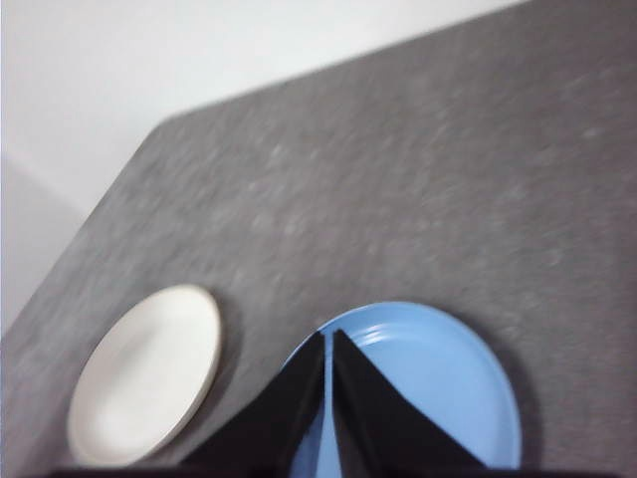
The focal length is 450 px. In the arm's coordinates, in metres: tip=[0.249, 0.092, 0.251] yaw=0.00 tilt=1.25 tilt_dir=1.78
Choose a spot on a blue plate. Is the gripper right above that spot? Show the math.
Blue plate: at (421, 348)
Going straight down, the gripper lands: below the picture
Offset right in the picture ≈ -0.040 m
Offset up in the picture ≈ 0.133 m
Picture right, in the arm's axes = (cos(yaw), sin(yaw)) = (cos(0.00), sin(0.00)) = (1.000, 0.000)
Picture up, in the arm's axes = (-sin(yaw), cos(yaw)) = (0.000, 1.000)
Move = offset right × picture right + offset up × picture up = -0.040 × (1.000, 0.000) + 0.133 × (0.000, 1.000) = (-0.040, 0.133) m
New position = tip + move = (0.249, 0.092) + (-0.040, 0.133) = (0.209, 0.225) m
Distance to move = √((-0.040)² + 0.133²) = 0.139 m
Lined up (within 0.02 m)? 0.139 ≥ 0.02, so no
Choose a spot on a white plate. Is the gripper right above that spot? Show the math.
White plate: at (144, 380)
Going straight down, the gripper lands: below the picture
Offset right in the picture ≈ -0.354 m
Offset up in the picture ≈ 0.186 m
Picture right, in the arm's axes = (cos(yaw), sin(yaw)) = (cos(0.00), sin(0.00)) = (1.000, 0.000)
Picture up, in the arm's axes = (-sin(yaw), cos(yaw)) = (0.000, 1.000)
Move = offset right × picture right + offset up × picture up = -0.354 × (1.000, 0.000) + 0.186 × (0.000, 1.000) = (-0.354, 0.186) m
New position = tip + move = (0.249, 0.092) + (-0.354, 0.186) = (-0.105, 0.278) m
Distance to move = √((-0.354)² + 0.186²) = 0.400 m
Lined up (within 0.02 m)? 0.400 ≥ 0.02, so no
